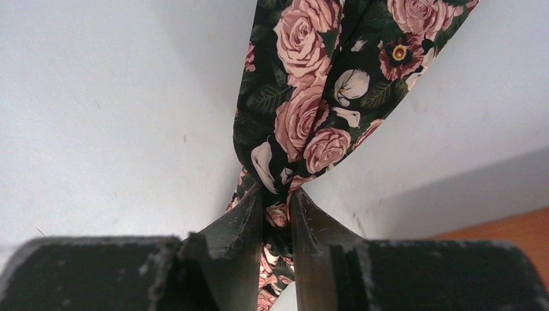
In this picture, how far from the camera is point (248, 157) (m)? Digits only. 0.122
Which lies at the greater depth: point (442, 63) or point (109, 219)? point (109, 219)
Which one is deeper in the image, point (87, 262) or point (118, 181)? point (118, 181)
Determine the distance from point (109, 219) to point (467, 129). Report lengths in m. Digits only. 0.241
